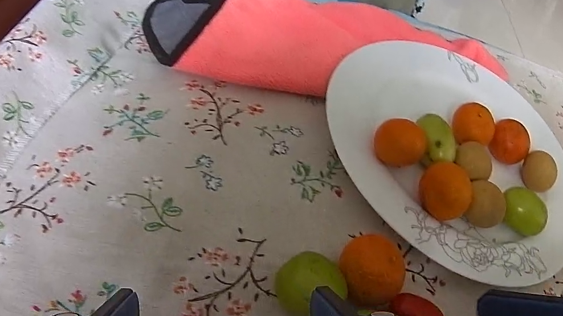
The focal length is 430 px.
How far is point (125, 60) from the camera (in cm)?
29.9
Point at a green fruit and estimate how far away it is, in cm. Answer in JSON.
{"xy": [309, 269], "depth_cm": 18.1}
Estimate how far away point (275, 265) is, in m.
0.208
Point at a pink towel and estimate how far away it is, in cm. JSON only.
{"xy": [258, 36], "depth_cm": 27.7}
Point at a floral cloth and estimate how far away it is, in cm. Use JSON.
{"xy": [81, 169], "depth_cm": 23.3}
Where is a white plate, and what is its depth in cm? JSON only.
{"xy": [382, 82], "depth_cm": 28.0}
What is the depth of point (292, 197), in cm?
23.1
